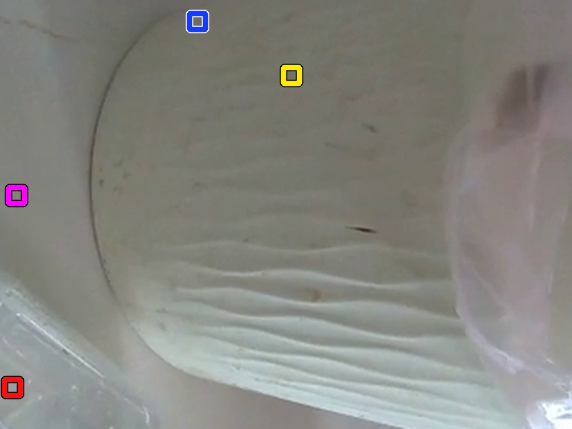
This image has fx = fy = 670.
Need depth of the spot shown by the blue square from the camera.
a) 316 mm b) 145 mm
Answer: a) 316 mm
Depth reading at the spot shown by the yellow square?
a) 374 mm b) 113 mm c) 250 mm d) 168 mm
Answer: c) 250 mm
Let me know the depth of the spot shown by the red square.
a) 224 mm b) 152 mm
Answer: a) 224 mm
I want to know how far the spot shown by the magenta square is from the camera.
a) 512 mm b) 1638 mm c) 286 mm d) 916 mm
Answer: c) 286 mm
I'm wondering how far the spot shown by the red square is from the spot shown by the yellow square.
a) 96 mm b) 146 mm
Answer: b) 146 mm
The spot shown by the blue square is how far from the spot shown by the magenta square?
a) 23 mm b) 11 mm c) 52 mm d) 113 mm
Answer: d) 113 mm
